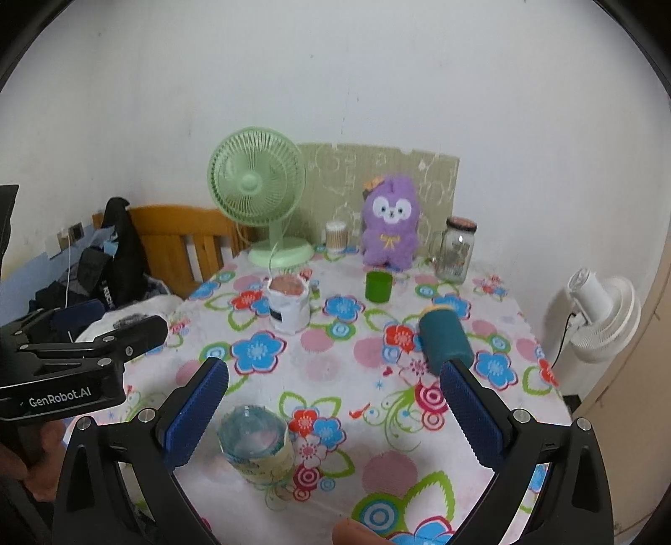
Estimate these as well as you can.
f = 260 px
**Where along the depth axis is the surface at (x=282, y=194), counting from the camera? (in inches)**
19.4

**Where along the depth axis is the surface at (x=390, y=279), counting from the camera? (in inches)**
18.9

**Where along the depth axis is the surface at (x=263, y=383), counting from the camera? (in inches)**
12.6

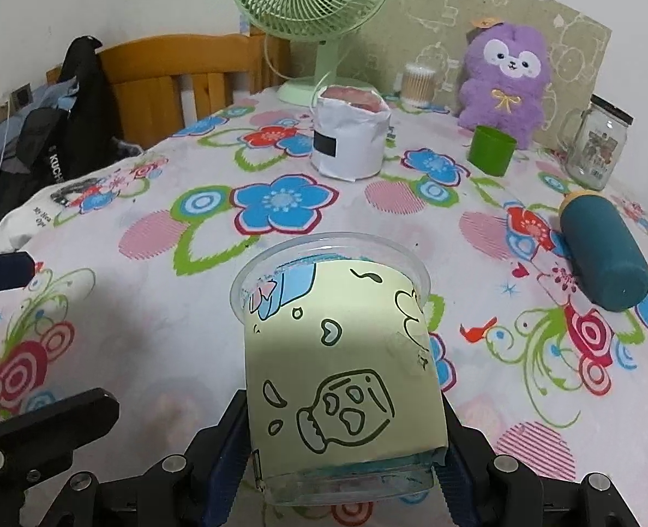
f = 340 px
**Where along the depth axis is the surface at (x=79, y=167), counting from the camera? (in inches)**
27.2

**Where along the depth axis is the surface at (x=354, y=347), counting from the camera? (in inches)**
3.2

**Where along the depth axis is the surface at (x=286, y=124), counting from the camera? (in inches)**
16.0

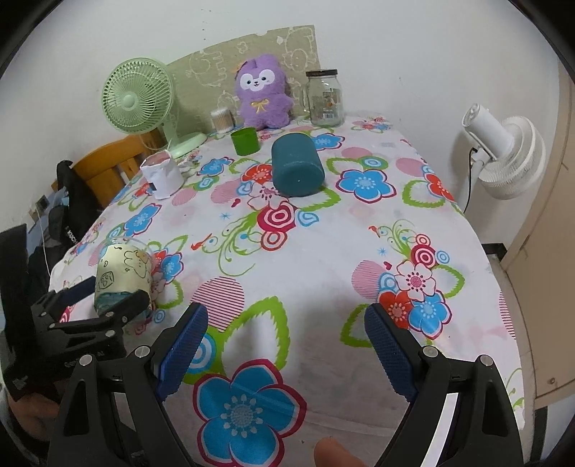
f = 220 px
**Where along the depth axis is the surface at (x=339, y=221), counting from the camera? (in inches)**
9.3

**Where along the depth axis is the surface at (x=133, y=301), counting from the camera? (in inches)**
5.8

**Where along the depth axis is the surface at (x=240, y=423), counting from the camera? (in inches)**
4.6

